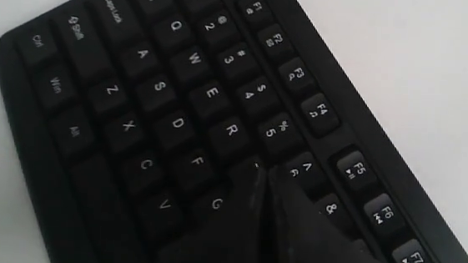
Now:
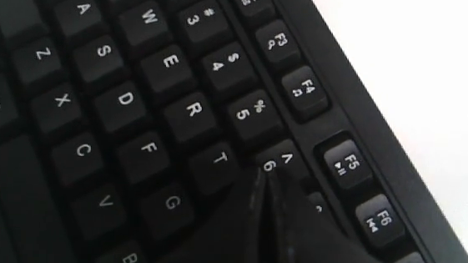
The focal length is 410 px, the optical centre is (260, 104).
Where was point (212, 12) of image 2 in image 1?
[243, 53]
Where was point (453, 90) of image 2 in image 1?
[443, 109]
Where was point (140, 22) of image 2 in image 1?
[187, 63]
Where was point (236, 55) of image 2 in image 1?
[263, 86]
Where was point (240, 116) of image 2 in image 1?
[268, 134]
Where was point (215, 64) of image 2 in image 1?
[247, 94]
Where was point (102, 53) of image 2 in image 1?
[158, 88]
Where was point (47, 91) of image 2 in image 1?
[116, 118]
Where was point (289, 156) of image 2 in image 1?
[309, 165]
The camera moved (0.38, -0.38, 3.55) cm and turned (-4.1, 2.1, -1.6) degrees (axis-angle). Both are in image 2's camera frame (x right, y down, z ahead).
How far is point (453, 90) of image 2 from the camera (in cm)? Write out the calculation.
Same point in image 1: (443, 109)
Lens distortion: small
Corrected for the turn = (443, 109) rotated by (4.1, -2.1, 1.6) degrees = (426, 85)
Disparity in x = 426 - 453 = -27 px
Pixels from centre = 426 - 260 = 166 px
Depth = (focal length · move right - pixels from centre · move ahead) / disparity = (410 · 0.38 - 166 · 3.55) / (-27) = (155.8 - 589.3) / (-27) = -433.5 / (-27) = 16.1 cm
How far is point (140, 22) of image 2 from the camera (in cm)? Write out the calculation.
Same point in image 1: (187, 63)
Lens distortion: small
Corrected for the turn = (187, 63) rotated by (4.1, -2.1, 1.6) degrees = (172, 30)
Disparity in x = 172 - 140 = 32 px
Pixels from centre = 172 - 260 = -88 px
Depth = (focal length · move right - pixels from centre · move ahead) / disparity = (410 · 0.38 - (-88) · 3.55) / 32 = (155.8 - (-312.4)) / 32 = 468.2 / 32 = 14.6 cm
